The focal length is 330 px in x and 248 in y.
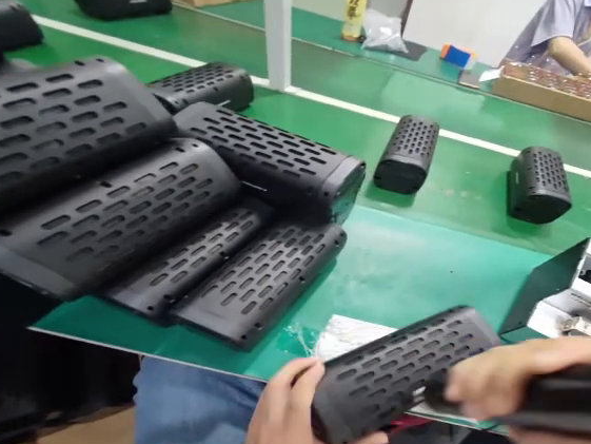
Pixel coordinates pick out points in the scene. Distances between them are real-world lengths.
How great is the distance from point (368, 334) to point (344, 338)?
0.03 m

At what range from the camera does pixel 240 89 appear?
2.621 ft

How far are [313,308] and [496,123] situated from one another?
131.1 cm

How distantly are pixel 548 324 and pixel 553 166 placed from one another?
0.47 metres

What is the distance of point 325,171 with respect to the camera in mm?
390

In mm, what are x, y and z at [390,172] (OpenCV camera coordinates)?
(175, -123, 609)

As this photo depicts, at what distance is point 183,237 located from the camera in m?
0.41

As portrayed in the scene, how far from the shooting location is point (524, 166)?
25.15 inches

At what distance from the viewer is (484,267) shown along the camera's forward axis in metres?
0.52

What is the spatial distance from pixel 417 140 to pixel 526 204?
0.898ft

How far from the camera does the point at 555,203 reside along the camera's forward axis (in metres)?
0.55

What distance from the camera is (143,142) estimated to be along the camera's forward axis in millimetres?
386

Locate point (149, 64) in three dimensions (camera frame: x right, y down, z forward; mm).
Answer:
(-309, -470, 949)

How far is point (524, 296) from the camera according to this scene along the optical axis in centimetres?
45.4

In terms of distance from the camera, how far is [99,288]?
14.81 inches

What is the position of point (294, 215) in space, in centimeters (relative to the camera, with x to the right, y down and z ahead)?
(0.3, -1.0, 46.7)
